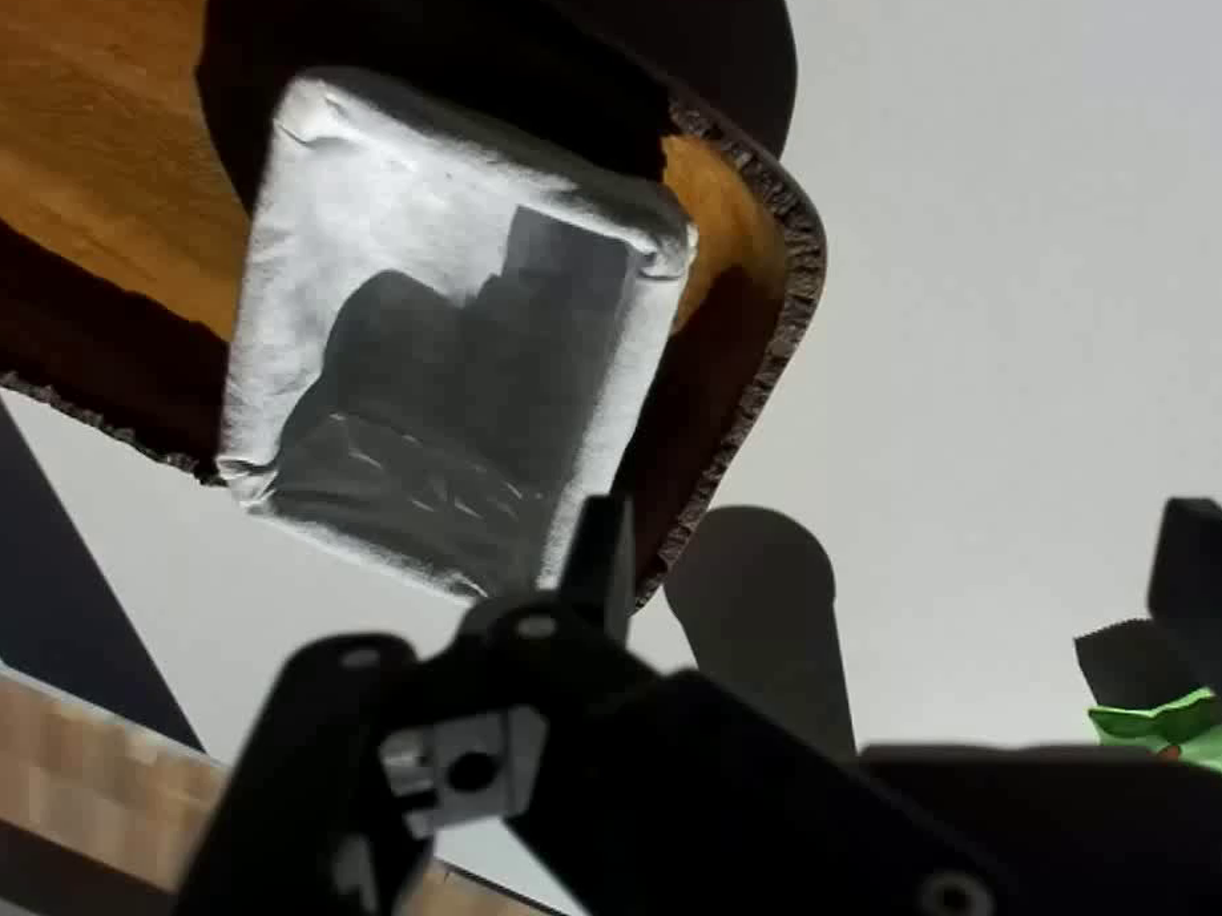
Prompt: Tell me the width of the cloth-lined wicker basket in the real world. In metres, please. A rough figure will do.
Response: Roughly 0.15 meters.

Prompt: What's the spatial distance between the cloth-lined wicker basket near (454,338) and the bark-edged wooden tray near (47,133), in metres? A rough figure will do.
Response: Roughly 0.20 meters.

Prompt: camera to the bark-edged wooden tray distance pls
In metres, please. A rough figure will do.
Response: Roughly 0.43 meters.

